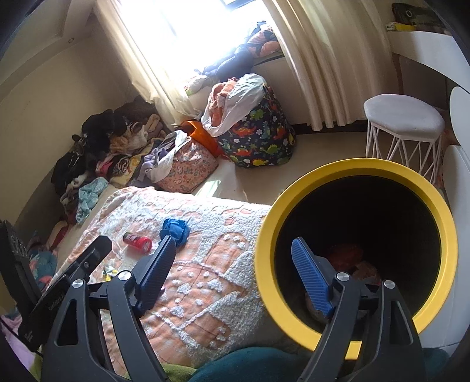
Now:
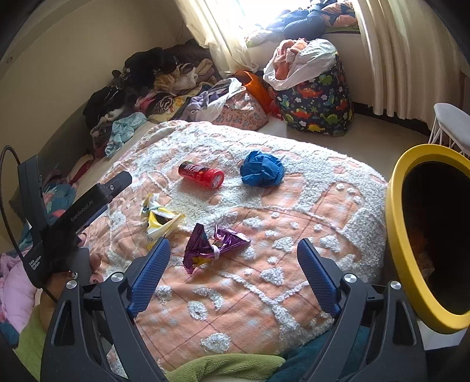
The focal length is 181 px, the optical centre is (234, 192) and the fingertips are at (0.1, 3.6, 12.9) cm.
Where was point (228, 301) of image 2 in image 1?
[154, 330]
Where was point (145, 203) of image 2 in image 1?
[104, 268]
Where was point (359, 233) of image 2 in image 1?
[241, 274]
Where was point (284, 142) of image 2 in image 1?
[194, 203]
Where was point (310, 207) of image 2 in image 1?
[202, 259]
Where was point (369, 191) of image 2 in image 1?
[255, 234]
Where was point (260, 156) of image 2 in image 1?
[169, 223]
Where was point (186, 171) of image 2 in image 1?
[127, 240]
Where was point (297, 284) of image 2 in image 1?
[192, 316]
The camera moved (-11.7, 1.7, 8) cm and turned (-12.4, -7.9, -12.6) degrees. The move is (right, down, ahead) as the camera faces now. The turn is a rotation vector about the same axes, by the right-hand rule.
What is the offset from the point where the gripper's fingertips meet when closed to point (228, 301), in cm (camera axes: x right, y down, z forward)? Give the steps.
In image 1: (154, 330)
Lens distortion: too large to triangulate
Estimated depth ≈ 15.9 cm
Right of the camera ≈ -0.6 cm
Down from the camera ≈ 11.0 cm
From the fingertips = (right, down, depth) − fingertips = (-0.6, 11.0, 15.9) − (0.1, 3.6, 12.9) = (-0.7, 7.4, 3.0) cm
Between the fingers? no
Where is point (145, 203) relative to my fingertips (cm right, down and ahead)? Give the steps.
In image 1: (104, 268)
Lens distortion: too large to triangulate
Estimated depth ≈ 28.9 cm
Right of the camera ≈ -15.5 cm
Down from the camera ≈ 1.8 cm
From the fingertips = (right, down, depth) − fingertips = (-15.5, 1.8, 28.9) − (0.1, 3.6, 12.9) = (-15.6, -1.8, 16.0) cm
Between the fingers? no
